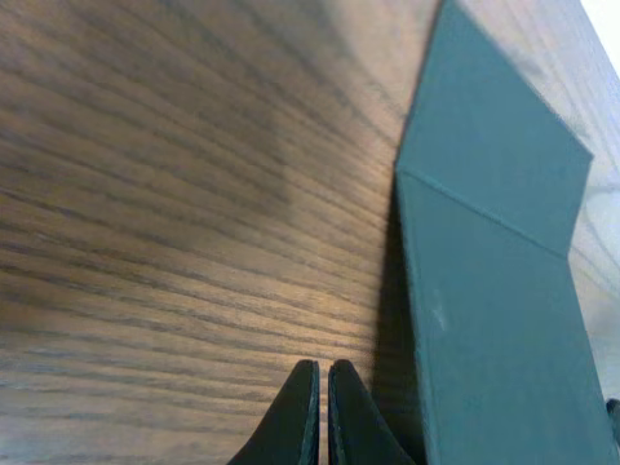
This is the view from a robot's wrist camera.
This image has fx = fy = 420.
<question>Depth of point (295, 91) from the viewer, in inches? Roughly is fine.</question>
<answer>5</answer>
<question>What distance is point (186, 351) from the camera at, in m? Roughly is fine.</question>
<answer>0.13</answer>
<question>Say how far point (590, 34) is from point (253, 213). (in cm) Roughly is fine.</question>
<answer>28</answer>
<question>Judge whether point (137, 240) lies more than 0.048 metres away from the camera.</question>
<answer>yep</answer>
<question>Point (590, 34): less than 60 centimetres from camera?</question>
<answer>yep</answer>
